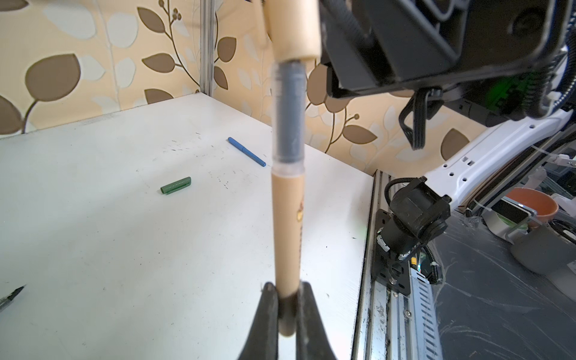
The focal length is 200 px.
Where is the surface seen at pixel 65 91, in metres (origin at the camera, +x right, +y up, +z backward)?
(-0.503, 0.186, -0.454)

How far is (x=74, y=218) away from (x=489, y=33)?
0.47 meters

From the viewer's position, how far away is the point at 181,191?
1.311ft

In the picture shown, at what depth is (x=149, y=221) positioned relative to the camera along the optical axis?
13.17 inches

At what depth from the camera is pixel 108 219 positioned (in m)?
0.32

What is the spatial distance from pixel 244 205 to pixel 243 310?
18.4 cm

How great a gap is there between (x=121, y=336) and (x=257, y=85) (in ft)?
2.35

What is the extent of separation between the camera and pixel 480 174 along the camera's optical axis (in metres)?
0.32

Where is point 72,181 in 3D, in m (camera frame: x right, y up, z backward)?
(-0.379, -0.003, -0.353)

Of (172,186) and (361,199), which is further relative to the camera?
(361,199)

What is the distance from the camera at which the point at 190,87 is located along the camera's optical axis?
2.486ft

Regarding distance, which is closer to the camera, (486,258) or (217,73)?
(486,258)

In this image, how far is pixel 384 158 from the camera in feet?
2.20

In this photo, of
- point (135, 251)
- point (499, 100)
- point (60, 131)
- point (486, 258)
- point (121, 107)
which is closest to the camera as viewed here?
point (499, 100)

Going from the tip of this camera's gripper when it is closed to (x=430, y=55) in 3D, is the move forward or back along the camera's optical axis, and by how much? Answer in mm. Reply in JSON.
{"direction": "back", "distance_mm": 17}

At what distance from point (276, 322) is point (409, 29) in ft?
0.35

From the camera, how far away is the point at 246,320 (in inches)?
10.60

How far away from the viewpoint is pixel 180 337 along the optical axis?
23.9 centimetres

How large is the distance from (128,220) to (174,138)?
9.87 inches

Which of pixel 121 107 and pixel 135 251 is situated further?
pixel 121 107

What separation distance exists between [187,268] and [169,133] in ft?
1.22

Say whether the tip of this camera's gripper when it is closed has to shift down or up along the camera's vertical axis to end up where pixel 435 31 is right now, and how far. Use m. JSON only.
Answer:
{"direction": "up", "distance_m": 0.099}

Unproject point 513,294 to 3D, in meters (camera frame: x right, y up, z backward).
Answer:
(0.478, -0.227, -0.425)

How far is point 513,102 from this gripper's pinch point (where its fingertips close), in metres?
0.22

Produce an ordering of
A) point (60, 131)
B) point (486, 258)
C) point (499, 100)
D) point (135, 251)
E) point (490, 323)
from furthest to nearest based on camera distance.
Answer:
point (486, 258)
point (60, 131)
point (490, 323)
point (135, 251)
point (499, 100)

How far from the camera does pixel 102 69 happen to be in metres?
0.50

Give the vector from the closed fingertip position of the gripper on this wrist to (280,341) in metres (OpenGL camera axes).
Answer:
(-0.009, -0.147, -0.169)
